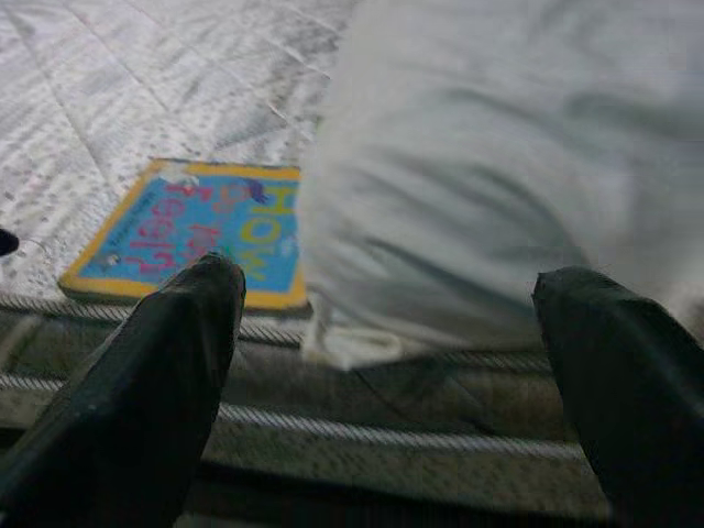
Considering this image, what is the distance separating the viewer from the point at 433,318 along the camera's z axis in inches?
10.11

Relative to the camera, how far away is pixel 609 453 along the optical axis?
0.08m

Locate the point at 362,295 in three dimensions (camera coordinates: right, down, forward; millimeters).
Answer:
(5, 21, 269)

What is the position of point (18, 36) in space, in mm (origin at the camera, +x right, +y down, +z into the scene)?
(-564, -375, 760)

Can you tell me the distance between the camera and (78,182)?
1.465ft

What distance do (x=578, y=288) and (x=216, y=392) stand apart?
0.07 meters

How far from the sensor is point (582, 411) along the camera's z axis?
0.08m

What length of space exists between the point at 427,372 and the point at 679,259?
0.482ft

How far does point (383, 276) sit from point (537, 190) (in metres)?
0.09

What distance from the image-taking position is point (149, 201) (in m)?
0.41

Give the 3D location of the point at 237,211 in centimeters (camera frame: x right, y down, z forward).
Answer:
(-10.3, -4.2, 39.7)

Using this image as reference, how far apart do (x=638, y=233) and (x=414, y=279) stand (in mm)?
107

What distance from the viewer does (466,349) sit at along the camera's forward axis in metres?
0.27

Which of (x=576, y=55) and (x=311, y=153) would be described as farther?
(x=311, y=153)

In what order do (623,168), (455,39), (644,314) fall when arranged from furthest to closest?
1. (455,39)
2. (623,168)
3. (644,314)

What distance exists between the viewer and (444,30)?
26.9 centimetres

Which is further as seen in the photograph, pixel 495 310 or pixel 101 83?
pixel 101 83

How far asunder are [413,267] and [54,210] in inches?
14.09

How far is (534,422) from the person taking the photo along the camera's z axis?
288mm

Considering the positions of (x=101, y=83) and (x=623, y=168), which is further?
(x=101, y=83)

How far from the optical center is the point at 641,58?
19.8 cm

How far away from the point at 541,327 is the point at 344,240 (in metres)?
0.17

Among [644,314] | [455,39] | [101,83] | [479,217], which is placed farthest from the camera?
[101,83]
